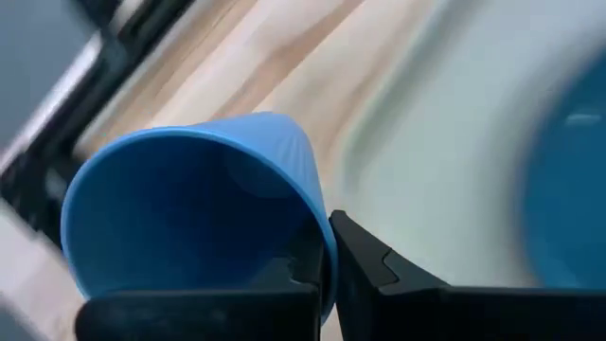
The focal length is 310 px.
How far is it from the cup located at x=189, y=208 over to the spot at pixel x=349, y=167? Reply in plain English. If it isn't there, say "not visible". The direct distance between the cup located at x=189, y=208 and the spot at pixel x=349, y=167 works out to 12.8 cm.
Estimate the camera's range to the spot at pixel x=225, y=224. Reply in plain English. The spot at pixel x=225, y=224 lies at roughly 15.1 cm from the camera.
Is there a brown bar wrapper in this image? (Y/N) N
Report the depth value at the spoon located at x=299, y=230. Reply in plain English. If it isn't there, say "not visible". not visible
